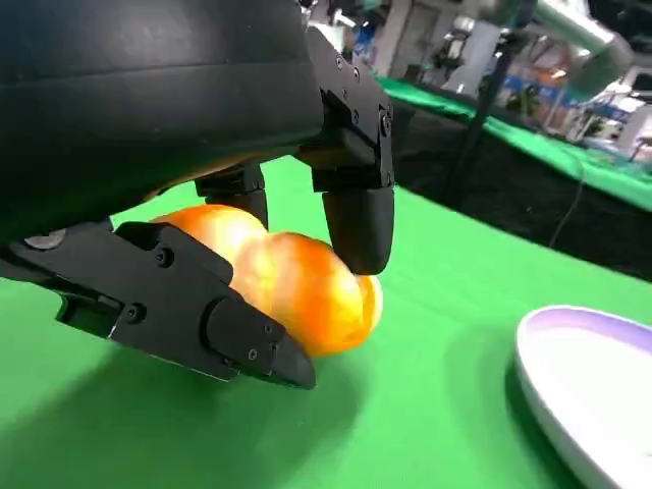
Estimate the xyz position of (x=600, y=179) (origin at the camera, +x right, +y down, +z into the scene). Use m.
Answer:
(0.518, -0.128, 0.764)

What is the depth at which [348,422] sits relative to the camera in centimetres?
17.3

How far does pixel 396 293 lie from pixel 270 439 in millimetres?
159

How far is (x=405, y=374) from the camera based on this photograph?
0.21 meters

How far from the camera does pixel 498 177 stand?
2.724 ft

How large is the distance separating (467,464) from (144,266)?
15.8 centimetres

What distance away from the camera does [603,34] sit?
1228 millimetres

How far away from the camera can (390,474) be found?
155mm

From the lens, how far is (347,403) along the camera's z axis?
0.18 meters

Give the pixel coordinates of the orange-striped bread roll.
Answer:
(296,289)

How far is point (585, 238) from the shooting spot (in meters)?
0.81

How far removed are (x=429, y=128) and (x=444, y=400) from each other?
0.74 meters

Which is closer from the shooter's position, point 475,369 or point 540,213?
point 475,369

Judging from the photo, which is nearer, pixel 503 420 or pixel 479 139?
pixel 503 420

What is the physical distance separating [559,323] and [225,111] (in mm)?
278

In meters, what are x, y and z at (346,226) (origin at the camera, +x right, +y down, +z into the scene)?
(0.005, -0.007, 0.144)

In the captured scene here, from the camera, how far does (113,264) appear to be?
0.08m

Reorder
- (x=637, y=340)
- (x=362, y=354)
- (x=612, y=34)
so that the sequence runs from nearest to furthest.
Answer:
(x=362, y=354)
(x=637, y=340)
(x=612, y=34)
